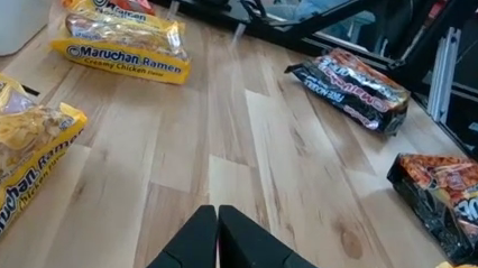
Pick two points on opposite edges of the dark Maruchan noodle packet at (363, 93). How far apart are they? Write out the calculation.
Physical size ≈ 13.6 cm
Edges: (311, 59), (403, 119)
Apparent size = sqrt((403 - 311)^2 + (119 - 59)^2) = 110 px
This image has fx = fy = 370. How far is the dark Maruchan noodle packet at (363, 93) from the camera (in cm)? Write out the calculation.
Distance from the camera = focal length * physical size / apparent size = 370 * 13.6 / 110 = 45.7 cm
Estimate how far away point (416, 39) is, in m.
0.593
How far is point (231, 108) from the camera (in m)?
0.369
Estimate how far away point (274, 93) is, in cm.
43.4
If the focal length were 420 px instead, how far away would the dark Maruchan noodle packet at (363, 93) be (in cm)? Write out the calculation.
Distance from the camera = focal length * physical size / apparent size = 420 * 13.6 / 110 = 51.9 cm
